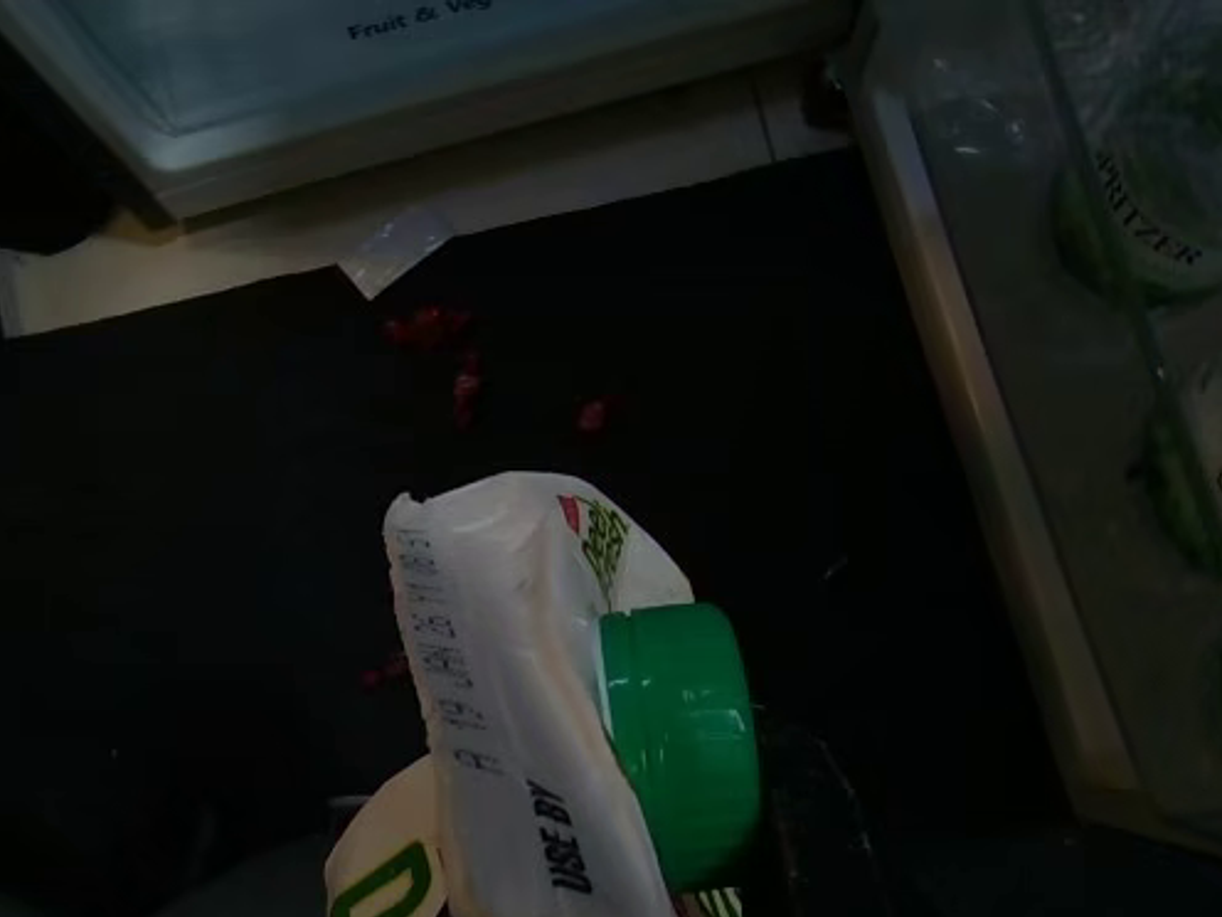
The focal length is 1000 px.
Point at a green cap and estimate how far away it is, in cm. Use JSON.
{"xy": [683, 738], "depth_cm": 8.1}
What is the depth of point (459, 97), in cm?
61.9
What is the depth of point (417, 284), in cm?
67.1
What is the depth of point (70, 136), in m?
0.580
